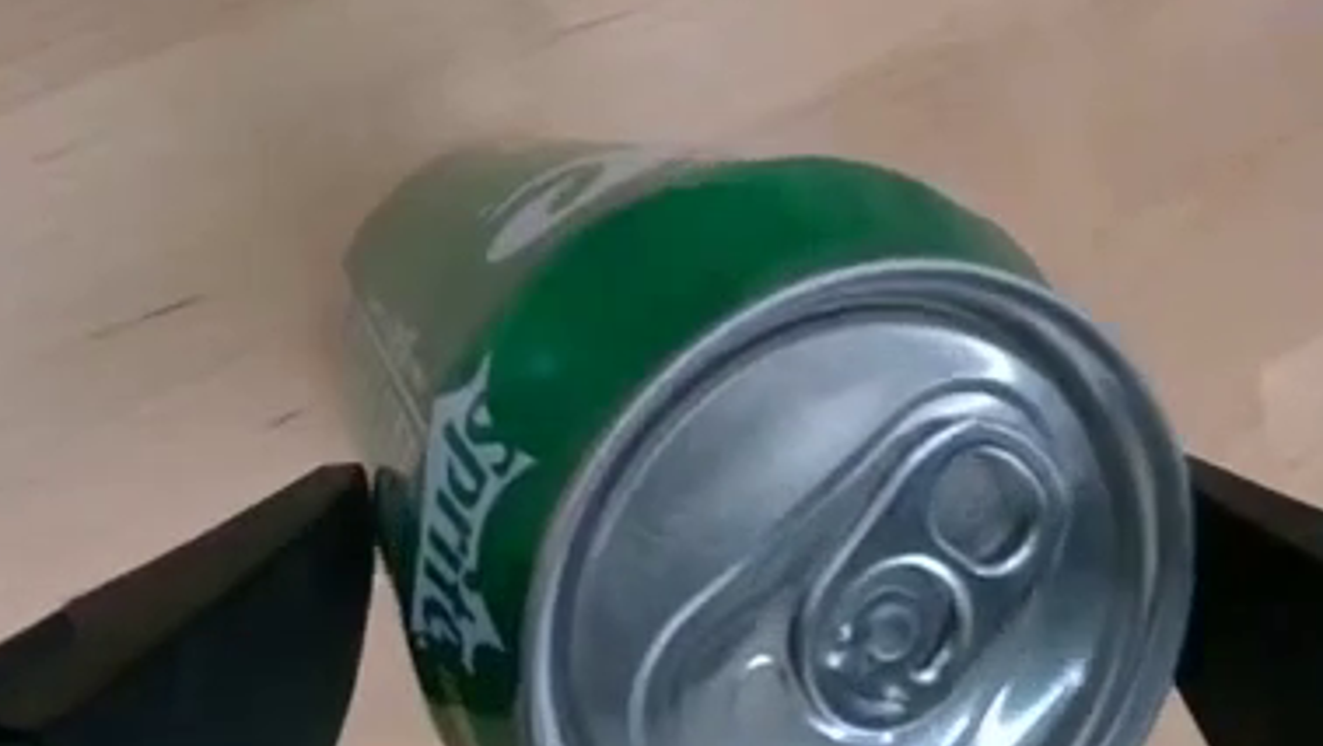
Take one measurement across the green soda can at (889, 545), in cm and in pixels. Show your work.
Actual size: about 6.9 cm
Endpoints: (385, 567), (1192, 533)
Size in the image = sqrt((1192 - 385)^2 + (567 - 533)^2) = 808 px
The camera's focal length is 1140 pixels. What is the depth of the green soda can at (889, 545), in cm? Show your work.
Depth = focal length * actual size / size in the image = 1140 * 6.9 / 808 = 9.7 cm
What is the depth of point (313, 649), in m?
0.092
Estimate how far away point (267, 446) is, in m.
0.198
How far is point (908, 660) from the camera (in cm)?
9.6
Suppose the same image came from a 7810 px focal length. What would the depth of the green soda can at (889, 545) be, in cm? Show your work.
Depth = focal length * actual size / size in the image = 7810 * 6.9 / 808 = 66.7 cm
